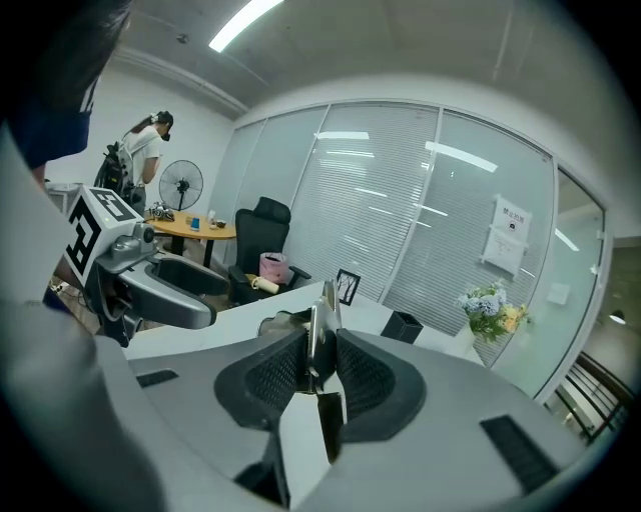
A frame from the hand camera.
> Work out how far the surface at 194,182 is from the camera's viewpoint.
Its depth is about 1.837 m.
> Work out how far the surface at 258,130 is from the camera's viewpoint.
Its depth is about 1.764 m.
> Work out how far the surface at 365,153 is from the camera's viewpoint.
Its depth is about 1.085 m.
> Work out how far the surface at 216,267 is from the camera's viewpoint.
Its depth is about 2.031 m.
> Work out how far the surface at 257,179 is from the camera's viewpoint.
Its depth is about 1.711 m.
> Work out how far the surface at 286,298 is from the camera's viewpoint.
Its depth is about 0.586 m.
